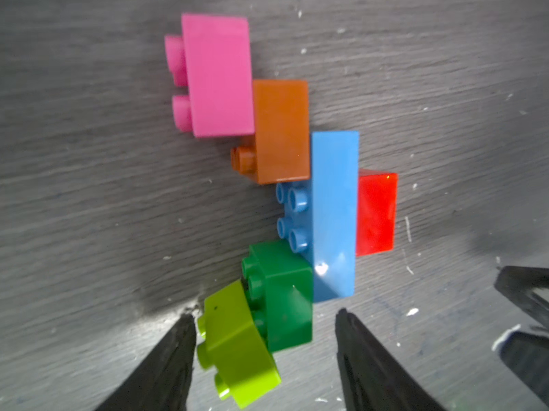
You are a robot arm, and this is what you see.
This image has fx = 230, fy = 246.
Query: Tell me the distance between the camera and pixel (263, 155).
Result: 7.6 centimetres.
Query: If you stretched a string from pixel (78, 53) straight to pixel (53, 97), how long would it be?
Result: Best guess: 1.7 centimetres.
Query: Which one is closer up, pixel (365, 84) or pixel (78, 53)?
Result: Pixel (78, 53), I think.
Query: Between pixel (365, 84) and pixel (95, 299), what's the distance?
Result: My estimate is 15.4 centimetres.
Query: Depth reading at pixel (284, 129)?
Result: Roughly 7.7 centimetres from the viewpoint.
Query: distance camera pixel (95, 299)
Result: Maybe 9.5 centimetres.
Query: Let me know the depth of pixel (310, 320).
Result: The depth is 8.9 centimetres.
